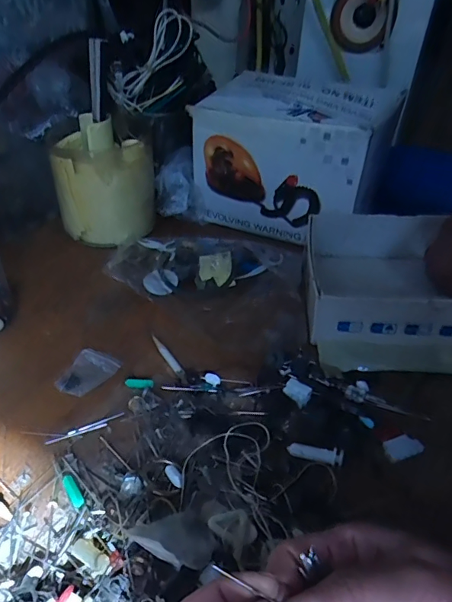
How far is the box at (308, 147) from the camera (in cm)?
56.0
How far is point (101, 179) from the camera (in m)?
0.519
